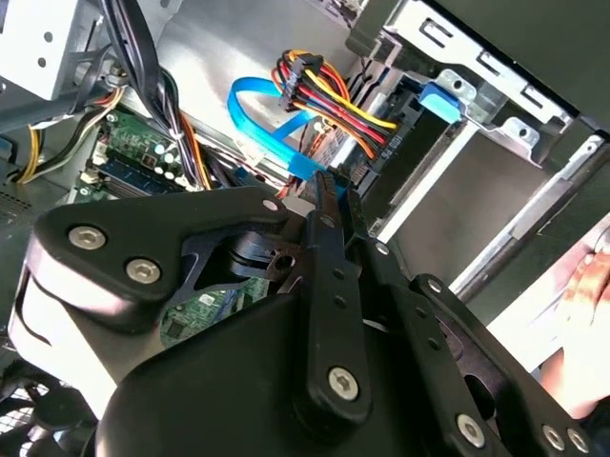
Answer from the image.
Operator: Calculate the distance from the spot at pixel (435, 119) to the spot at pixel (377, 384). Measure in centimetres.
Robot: The vector from the spot at pixel (435, 119) to the spot at pixel (377, 384) has a length of 12.0 cm.
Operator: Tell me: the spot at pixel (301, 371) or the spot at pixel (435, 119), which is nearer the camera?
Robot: Of the spot at pixel (301, 371) and the spot at pixel (435, 119), the lower depth value goes to the spot at pixel (301, 371).
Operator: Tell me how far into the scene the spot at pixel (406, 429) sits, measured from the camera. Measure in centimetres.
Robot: Measured from the camera, the spot at pixel (406, 429) is 7.1 cm away.
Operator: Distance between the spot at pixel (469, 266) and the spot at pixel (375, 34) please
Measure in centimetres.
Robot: Taking depth into account, the spot at pixel (469, 266) and the spot at pixel (375, 34) are 11.1 cm apart.
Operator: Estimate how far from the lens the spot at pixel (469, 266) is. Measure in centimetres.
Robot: In this image, the depth of the spot at pixel (469, 266) is roughly 17.6 cm.
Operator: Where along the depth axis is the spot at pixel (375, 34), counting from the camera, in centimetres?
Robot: Seen from the camera, the spot at pixel (375, 34) lies at a depth of 13.0 cm.
